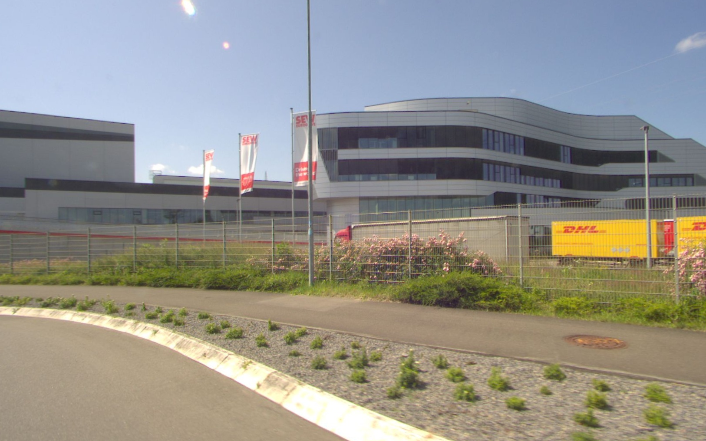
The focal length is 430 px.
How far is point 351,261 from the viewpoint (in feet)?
38.6

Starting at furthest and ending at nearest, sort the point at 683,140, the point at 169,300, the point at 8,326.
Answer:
the point at 683,140, the point at 169,300, the point at 8,326

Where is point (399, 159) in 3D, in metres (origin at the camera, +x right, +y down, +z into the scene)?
(6.05, -7.58, 55.33)

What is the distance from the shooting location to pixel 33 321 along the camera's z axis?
28.7 feet

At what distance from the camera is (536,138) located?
63688 mm

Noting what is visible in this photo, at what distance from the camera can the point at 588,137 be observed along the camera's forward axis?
74688 mm

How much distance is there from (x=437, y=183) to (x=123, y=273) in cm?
4433

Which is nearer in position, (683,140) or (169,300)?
(169,300)

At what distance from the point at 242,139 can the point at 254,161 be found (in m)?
1.95

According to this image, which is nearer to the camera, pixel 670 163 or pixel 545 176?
pixel 545 176

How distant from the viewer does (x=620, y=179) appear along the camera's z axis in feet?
242

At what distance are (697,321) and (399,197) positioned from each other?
51.5m

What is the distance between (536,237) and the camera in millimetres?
8313

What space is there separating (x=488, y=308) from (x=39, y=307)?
10183 mm

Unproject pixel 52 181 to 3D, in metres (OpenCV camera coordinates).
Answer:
(-49.20, -6.13, 70.22)

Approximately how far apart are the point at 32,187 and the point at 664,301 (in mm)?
83972

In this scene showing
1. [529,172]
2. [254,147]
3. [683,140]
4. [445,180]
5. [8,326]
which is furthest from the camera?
[683,140]

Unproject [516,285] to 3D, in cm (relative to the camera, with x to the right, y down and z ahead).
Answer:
(358, 138, 933)

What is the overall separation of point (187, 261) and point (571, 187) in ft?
225

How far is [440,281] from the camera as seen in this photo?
8.68m

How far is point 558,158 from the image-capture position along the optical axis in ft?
222

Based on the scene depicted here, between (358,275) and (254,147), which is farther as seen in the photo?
(254,147)

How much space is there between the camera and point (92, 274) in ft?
53.2
